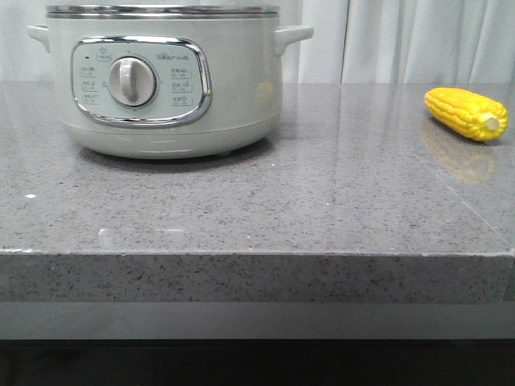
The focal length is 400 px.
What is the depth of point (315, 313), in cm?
29.3
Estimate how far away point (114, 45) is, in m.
0.323
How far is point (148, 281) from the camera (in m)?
0.259
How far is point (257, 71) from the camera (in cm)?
37.4
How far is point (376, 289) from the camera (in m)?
0.260
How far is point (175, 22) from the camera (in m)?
0.323
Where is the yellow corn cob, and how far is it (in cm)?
(472, 116), 43.2 cm
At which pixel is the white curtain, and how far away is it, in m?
(350, 42), 0.801 m
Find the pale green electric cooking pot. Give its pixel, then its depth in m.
(146, 82), 0.324 m
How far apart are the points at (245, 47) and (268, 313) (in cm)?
23.0
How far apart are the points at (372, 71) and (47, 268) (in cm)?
75.8
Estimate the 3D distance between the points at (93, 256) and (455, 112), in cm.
40.9
